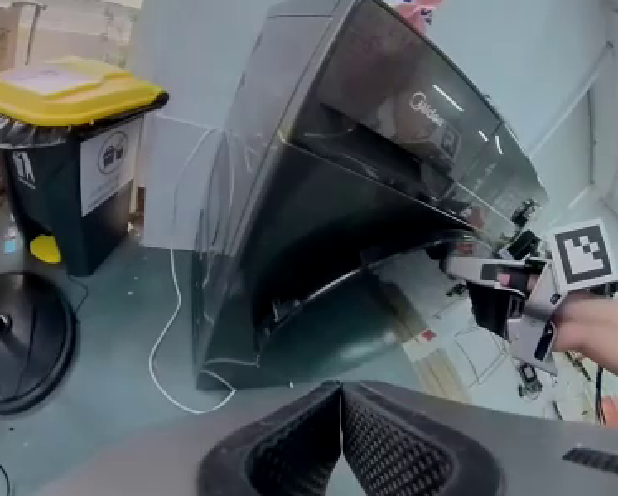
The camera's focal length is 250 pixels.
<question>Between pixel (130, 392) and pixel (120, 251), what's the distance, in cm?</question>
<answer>47.9</answer>
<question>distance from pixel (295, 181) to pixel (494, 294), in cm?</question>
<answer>25.4</answer>
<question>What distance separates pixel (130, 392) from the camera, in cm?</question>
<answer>53.6</answer>
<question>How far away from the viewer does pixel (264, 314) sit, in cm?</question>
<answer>38.0</answer>
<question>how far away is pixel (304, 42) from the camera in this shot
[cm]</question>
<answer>20.1</answer>
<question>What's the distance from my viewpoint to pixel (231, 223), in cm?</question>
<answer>32.9</answer>
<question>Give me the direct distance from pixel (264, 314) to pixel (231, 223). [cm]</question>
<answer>14.9</answer>
